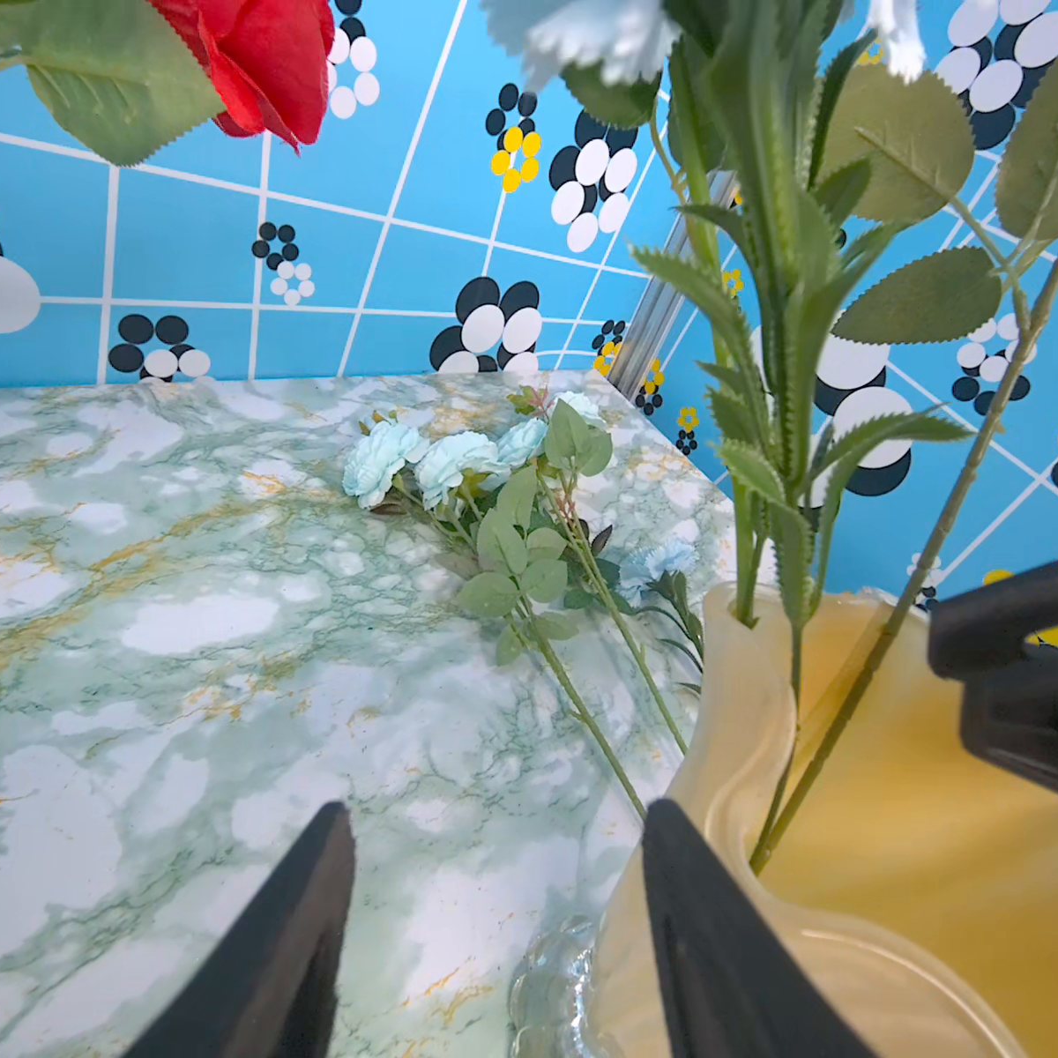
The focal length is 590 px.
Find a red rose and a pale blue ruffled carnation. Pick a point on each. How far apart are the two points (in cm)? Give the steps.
Red rose: pixel (257, 41), depth ≈ 16.7 cm
Pale blue ruffled carnation: pixel (391, 446), depth ≈ 46.9 cm
Offset across the image ≈ 8.3 cm
Depth offset = 46.9 - 16.7 = 30.2 cm
Total distance = sqrt(offset across the image^2 + depth offset^2) = sqrt(8.3^2 + 30.2^2) = 31.3 cm
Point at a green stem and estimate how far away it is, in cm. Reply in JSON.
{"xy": [544, 644], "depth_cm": 42.0}
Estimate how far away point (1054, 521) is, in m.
0.517
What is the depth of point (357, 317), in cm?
58.3
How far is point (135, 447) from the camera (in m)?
0.452
